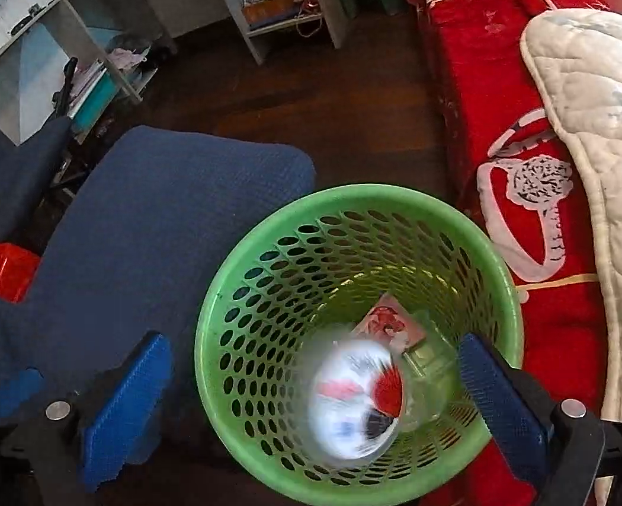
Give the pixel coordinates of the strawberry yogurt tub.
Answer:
(358, 398)

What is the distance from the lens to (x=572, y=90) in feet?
0.766

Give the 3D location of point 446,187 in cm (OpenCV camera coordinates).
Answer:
(33.6, -16.0, 84.8)

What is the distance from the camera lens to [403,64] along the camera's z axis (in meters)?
1.102

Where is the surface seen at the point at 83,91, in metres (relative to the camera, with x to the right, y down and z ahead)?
(-1.049, -0.726, 1.317)

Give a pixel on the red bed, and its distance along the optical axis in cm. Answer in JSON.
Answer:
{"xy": [520, 7], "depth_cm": 35.2}

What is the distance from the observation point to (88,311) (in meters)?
0.391

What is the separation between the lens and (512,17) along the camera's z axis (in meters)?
0.358

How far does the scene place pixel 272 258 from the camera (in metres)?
0.360

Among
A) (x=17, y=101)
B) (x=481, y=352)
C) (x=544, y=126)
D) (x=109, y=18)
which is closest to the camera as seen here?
(x=481, y=352)

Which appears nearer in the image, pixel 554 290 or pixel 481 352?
pixel 481 352

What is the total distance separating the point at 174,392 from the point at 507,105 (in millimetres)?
444

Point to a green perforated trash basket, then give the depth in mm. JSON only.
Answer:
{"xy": [254, 280], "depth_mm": 358}

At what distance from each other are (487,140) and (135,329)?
41.2 cm

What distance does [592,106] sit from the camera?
211mm

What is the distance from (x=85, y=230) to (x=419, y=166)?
778mm

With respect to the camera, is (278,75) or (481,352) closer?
(481,352)

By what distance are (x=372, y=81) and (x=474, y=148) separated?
91.3 centimetres

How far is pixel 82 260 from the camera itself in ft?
1.457

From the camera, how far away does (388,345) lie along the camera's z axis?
0.449 m
